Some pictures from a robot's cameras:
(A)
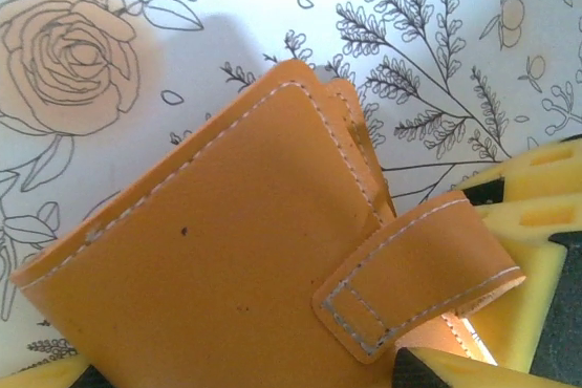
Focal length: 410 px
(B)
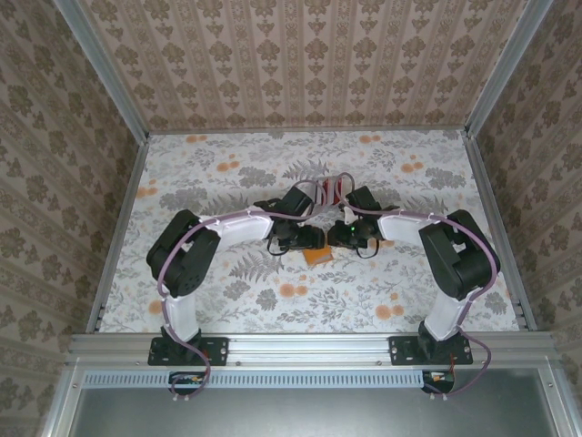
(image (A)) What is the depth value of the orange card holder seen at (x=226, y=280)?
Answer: 2.8 in
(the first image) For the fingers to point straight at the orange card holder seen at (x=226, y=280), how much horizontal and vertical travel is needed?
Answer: Left: 0.2 in / up: 1.2 in
